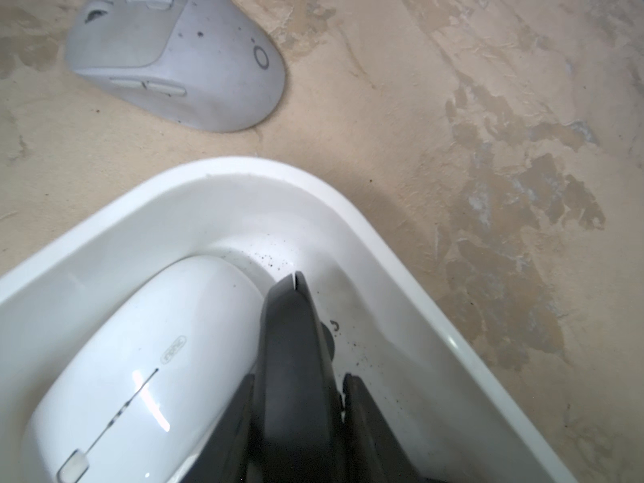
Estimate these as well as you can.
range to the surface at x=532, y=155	194 millimetres.
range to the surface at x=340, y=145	166 millimetres.
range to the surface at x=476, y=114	191 millimetres.
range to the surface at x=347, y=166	165 millimetres.
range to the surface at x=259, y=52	140 millimetres.
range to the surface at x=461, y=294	166 millimetres.
